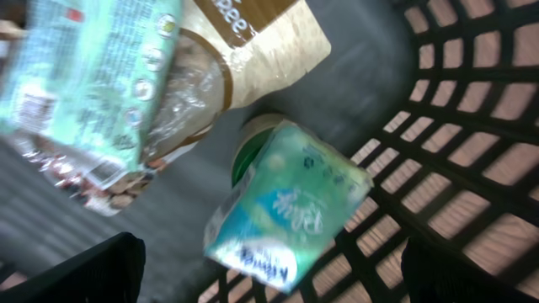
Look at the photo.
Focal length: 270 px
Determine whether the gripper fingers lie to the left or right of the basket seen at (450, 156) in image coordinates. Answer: Left
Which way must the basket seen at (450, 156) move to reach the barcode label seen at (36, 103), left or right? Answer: Left
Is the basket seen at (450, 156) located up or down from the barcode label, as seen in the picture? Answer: Down
